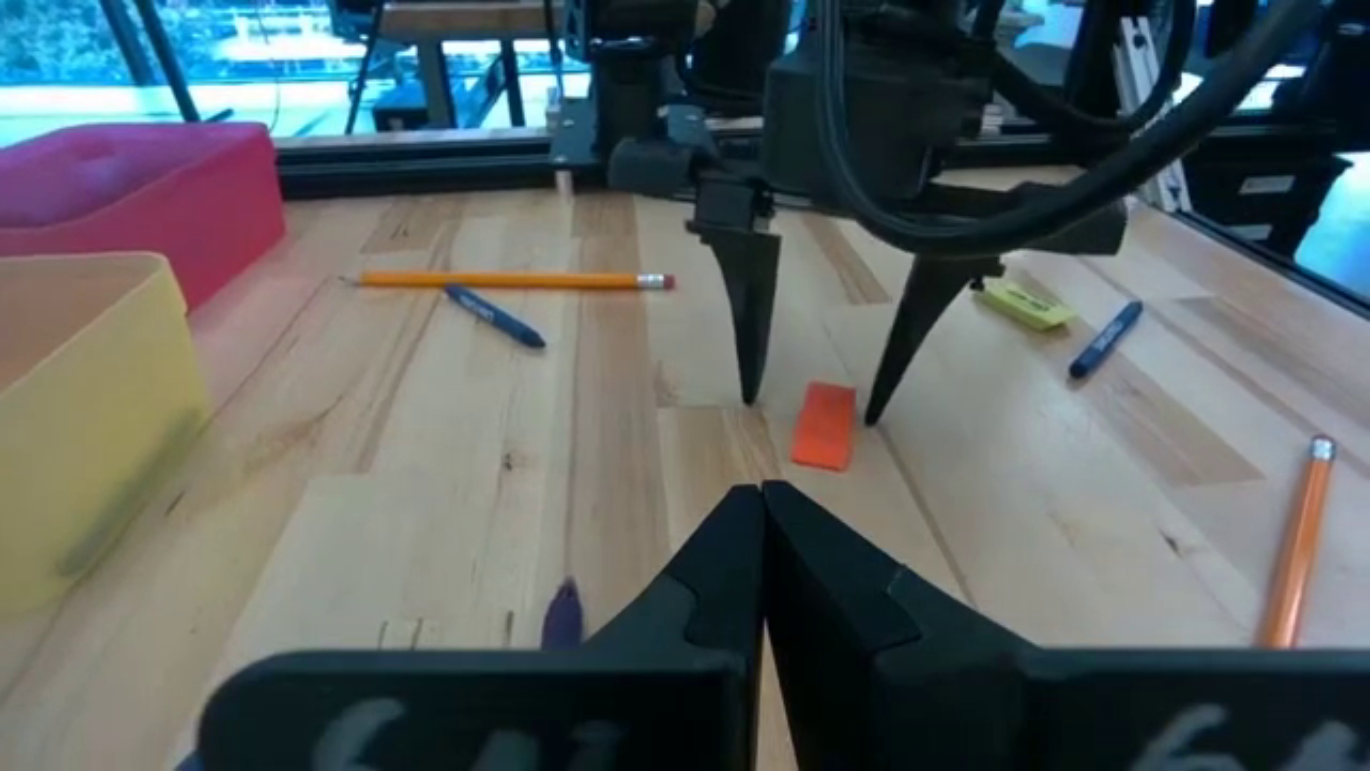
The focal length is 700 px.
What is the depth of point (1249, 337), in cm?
33.9
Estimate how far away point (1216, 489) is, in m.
0.249
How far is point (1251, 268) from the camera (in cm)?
40.4
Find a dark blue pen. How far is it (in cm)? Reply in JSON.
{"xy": [1092, 356], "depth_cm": 31.4}
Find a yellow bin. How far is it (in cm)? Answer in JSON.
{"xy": [101, 386], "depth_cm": 22.4}
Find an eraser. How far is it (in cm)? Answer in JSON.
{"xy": [1007, 298], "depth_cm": 35.9}
